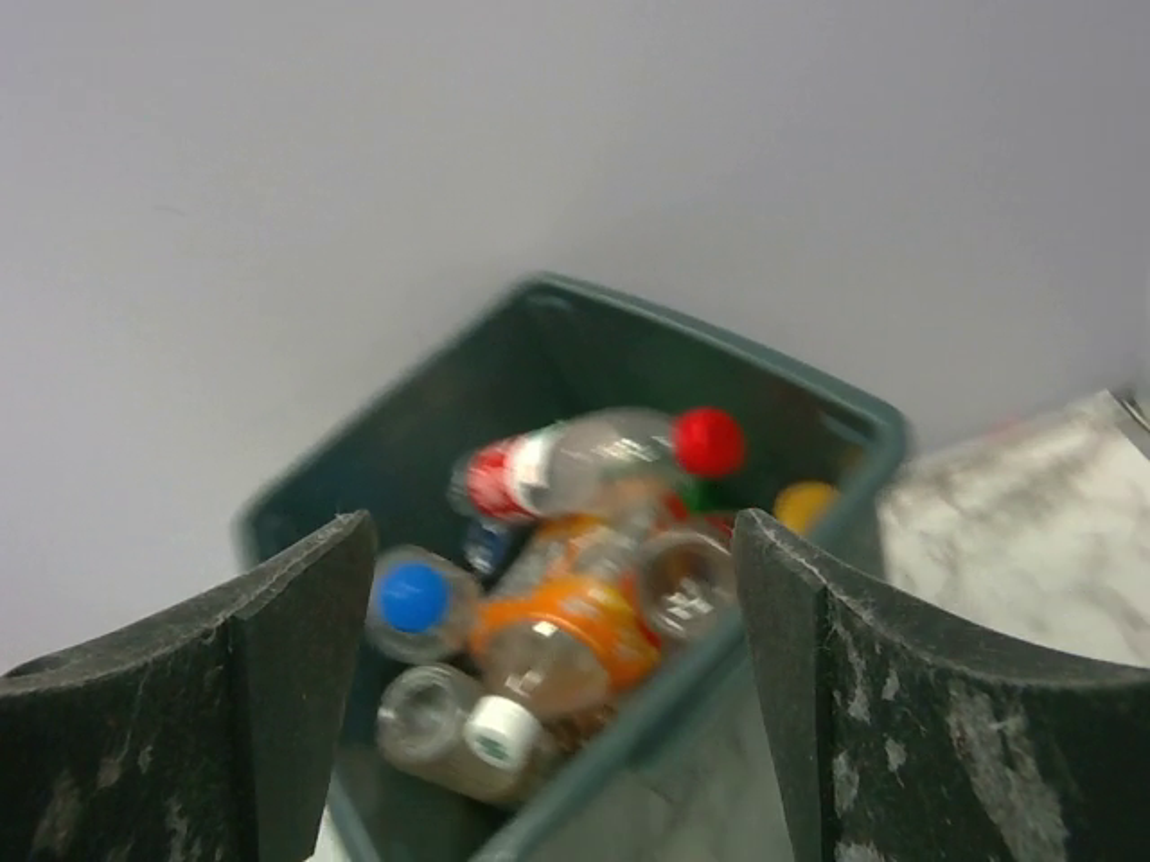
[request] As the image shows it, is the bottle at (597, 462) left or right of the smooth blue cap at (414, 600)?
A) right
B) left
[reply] A)
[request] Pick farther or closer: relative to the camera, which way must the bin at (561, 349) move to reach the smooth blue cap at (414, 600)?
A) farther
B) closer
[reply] B)
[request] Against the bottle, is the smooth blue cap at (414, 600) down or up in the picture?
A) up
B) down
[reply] B)
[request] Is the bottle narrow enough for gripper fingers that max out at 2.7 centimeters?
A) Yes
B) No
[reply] B)
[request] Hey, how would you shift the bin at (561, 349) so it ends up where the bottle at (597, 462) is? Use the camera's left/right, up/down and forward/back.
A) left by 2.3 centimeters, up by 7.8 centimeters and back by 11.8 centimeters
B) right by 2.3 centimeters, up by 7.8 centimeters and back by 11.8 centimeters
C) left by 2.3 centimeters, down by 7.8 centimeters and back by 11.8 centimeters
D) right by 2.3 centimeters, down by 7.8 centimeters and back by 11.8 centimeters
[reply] D)
